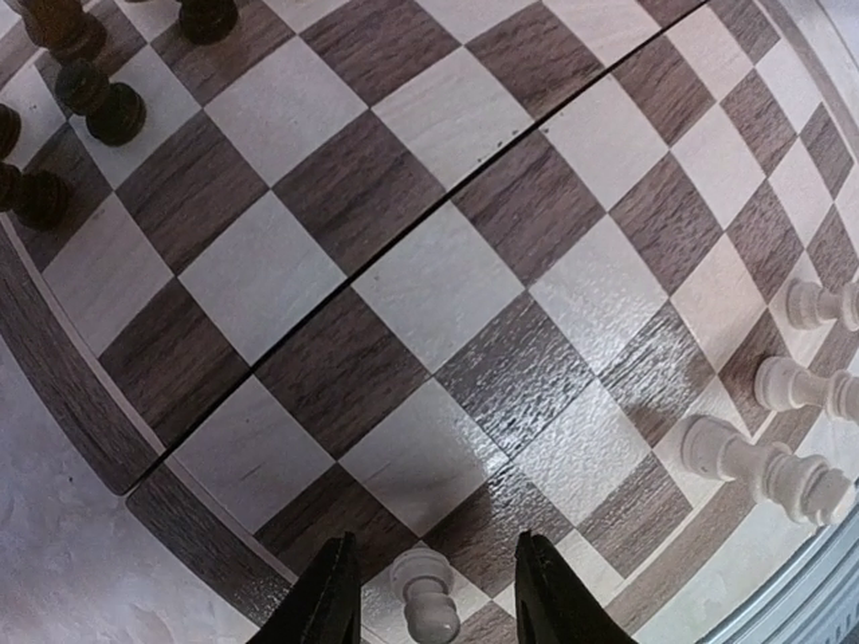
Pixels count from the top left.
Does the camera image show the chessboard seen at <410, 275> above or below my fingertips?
Above
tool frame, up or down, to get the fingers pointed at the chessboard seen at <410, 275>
up
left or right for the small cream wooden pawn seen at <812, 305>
right
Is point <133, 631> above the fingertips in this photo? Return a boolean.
False
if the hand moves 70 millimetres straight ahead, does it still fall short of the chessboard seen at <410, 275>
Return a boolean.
False
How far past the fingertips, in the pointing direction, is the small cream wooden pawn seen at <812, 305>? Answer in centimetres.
4.5
